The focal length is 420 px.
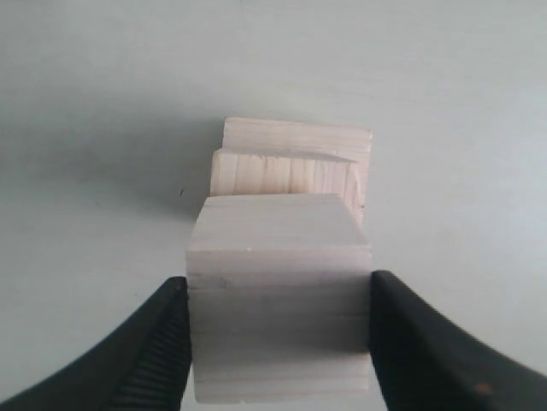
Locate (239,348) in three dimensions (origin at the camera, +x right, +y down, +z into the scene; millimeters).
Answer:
(-9, 43, 114)

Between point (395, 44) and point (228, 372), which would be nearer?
point (228, 372)

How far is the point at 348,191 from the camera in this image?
172 millimetres

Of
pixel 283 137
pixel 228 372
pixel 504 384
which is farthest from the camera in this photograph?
pixel 283 137

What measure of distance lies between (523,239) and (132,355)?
1.059 ft

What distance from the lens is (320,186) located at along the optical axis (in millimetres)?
171

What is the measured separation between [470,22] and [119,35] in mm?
242

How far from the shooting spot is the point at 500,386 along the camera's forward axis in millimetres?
65

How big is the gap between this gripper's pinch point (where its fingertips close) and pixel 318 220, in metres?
0.029

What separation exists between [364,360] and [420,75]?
0.265m

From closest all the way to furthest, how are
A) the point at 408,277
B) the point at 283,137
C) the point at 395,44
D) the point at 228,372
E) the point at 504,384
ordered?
the point at 504,384 → the point at 228,372 → the point at 283,137 → the point at 395,44 → the point at 408,277

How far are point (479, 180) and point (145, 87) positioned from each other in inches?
9.80

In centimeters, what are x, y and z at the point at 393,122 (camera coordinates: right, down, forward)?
(8.7, -4.7, 30.4)

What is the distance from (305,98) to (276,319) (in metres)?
0.212

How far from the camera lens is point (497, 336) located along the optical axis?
0.330 metres

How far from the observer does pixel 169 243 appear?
311mm

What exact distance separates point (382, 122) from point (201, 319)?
0.800 feet

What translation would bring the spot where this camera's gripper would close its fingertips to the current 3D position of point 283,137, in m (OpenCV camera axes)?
(0.004, -0.061, 0.103)

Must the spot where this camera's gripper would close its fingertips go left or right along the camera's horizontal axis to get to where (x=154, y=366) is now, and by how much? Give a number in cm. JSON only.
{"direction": "left", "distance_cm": 2.2}

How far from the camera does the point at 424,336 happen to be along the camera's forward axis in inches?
3.16

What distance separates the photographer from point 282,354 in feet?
0.380

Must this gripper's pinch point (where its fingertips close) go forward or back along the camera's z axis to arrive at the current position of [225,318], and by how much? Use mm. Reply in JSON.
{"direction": "back", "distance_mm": 22}

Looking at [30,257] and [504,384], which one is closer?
[504,384]

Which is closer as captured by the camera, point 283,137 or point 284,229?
point 284,229

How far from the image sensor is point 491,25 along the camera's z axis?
0.971 feet

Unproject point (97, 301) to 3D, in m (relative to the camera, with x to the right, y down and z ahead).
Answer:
(-0.130, 0.084, 0.316)

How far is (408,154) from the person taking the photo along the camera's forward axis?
0.307 metres
